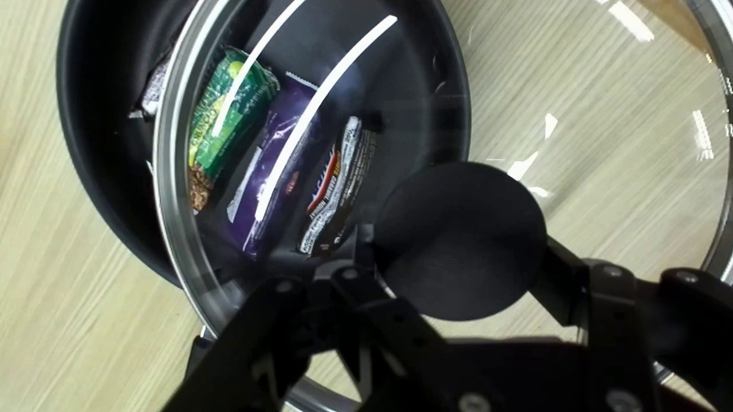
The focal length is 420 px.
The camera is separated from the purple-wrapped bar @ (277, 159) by 30.4 centimeters.
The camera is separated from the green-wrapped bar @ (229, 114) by 30.3 centimeters.
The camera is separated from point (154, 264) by 31.6 centimeters.
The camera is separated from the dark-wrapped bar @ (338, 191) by 30.4 centimeters.
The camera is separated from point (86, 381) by 44.6 centimeters.
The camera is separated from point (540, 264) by 14.1 centimeters.
